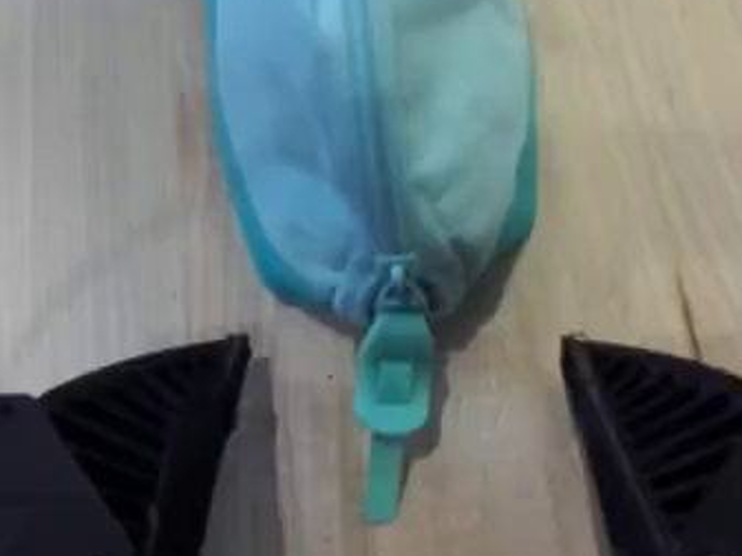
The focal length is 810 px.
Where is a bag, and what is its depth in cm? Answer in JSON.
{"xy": [372, 78], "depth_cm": 16.7}
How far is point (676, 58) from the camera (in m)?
0.241
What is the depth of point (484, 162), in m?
0.188
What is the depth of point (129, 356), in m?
0.227
